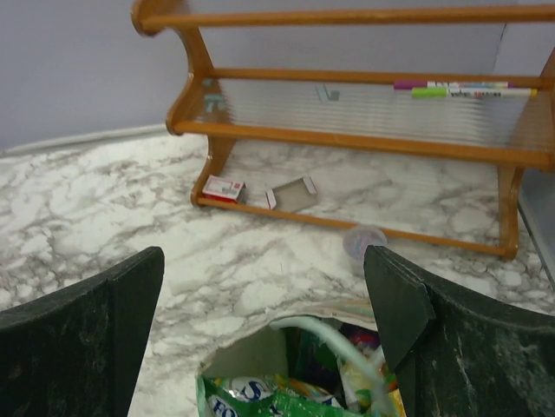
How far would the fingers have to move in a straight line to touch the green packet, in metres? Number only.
0.130

